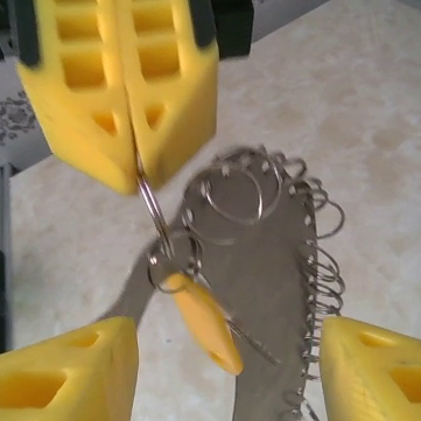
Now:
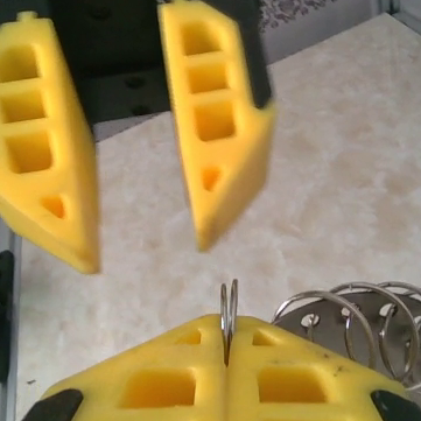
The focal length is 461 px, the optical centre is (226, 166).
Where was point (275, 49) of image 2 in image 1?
[253, 30]
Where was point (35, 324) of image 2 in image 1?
[30, 317]
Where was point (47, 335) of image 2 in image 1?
[42, 326]
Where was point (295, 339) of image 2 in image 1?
on the gripper
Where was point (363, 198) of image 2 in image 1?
[353, 156]
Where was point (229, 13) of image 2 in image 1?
moved
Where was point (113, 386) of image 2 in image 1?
on the gripper
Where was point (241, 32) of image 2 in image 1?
moved
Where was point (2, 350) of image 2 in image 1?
out of view
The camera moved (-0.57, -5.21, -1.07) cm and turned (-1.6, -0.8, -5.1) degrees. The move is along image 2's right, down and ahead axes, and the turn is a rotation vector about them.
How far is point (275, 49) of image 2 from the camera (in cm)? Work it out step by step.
Same point in image 1: (253, 30)
Lens distortion: small
Corrected for the turn = (253, 30) rotated by (1.6, 0.8, 5.1) degrees = (272, 19)
Shift in y = 19 - 49 = -30 px
Pixels from centre = 19 - 166 = -147 px
Depth = (focal length × move down - pixels from centre × move ahead) / shift = (461 × (-5.21) - (-147) × (-1.07)) / (-30) = (-2401.81 - 157.29) / (-30) = -2559.1 / (-30) = 85.3 cm
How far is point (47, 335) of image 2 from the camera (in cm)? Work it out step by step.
Same point in image 1: (42, 326)
Lens distortion: small
Corrected for the turn = (42, 326) rotated by (1.6, 0.8, 5.1) degrees = (38, 294)
Shift in y = 294 - 335 = -41 px
Pixels from centre = 294 - 166 = 128 px
Depth = (focal length × move down - pixels from centre × move ahead) / shift = (461 × (-5.21) - 128 × (-1.07)) / (-41) = (-2401.81 - (-136.96)) / (-41) = -2264.85 / (-41) = 55.2 cm
